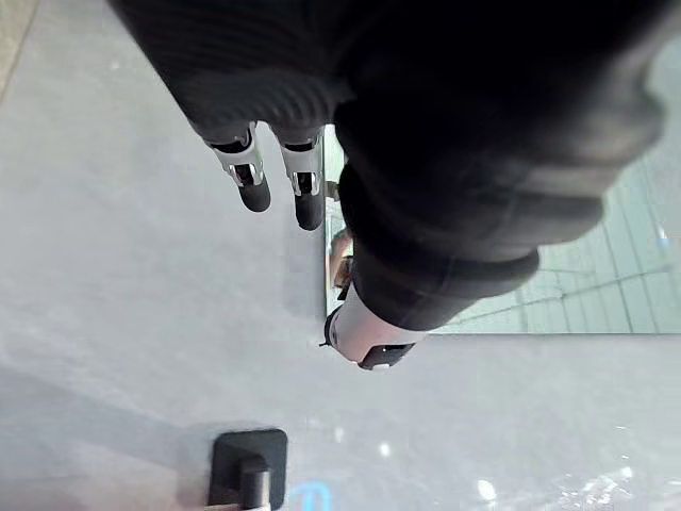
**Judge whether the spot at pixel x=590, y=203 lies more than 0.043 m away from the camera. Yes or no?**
yes

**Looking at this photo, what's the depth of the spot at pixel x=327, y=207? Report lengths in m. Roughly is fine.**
I'd estimate 0.30 m.

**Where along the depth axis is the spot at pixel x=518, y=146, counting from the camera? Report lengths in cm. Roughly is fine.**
About 5 cm from the camera.

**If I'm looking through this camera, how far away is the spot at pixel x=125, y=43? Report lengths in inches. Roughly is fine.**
Maybe 11 in.

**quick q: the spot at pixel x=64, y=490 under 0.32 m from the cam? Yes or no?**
yes

